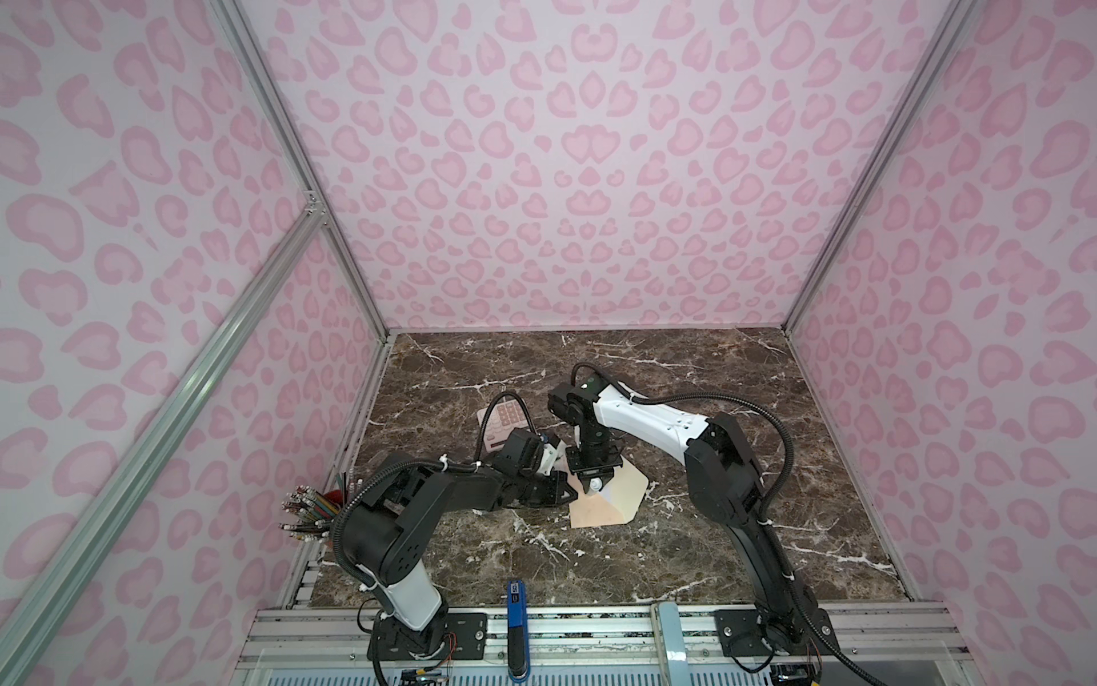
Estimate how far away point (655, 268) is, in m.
1.122
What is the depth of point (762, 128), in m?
0.867
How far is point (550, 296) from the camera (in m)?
1.190
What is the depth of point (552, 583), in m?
0.808
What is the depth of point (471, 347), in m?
1.196
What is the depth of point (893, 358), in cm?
90.3
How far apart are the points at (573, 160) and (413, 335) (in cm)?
65.1
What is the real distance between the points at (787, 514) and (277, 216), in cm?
119.7
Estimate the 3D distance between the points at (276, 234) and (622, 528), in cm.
90.4
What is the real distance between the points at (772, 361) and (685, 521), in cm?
53.2
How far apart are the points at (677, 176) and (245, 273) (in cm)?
88.0
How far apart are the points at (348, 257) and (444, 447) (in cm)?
52.3
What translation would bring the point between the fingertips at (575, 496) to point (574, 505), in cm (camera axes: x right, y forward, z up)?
-0.3, -0.6, -1.7
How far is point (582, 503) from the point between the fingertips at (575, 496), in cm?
2.1
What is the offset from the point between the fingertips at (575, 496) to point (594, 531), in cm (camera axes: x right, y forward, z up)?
3.7, -4.0, -5.9
